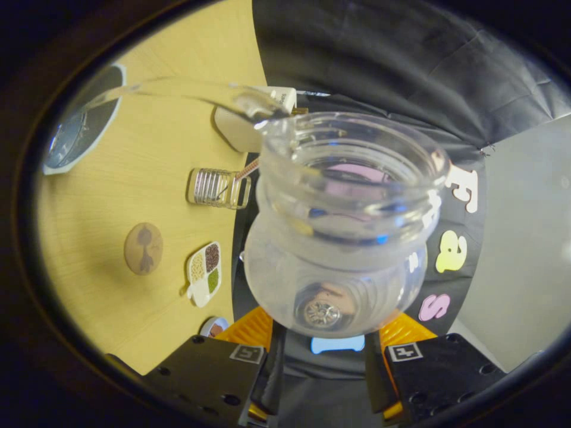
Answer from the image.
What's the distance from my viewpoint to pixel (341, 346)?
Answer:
66.4 centimetres
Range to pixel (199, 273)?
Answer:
37.8 centimetres
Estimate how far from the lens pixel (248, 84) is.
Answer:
49.4 centimetres
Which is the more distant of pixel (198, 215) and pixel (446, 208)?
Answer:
pixel (446, 208)
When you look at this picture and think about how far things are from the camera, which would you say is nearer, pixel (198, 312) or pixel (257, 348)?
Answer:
pixel (257, 348)
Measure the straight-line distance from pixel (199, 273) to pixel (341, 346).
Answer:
74.5 centimetres
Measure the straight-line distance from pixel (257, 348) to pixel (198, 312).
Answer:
41.7 centimetres
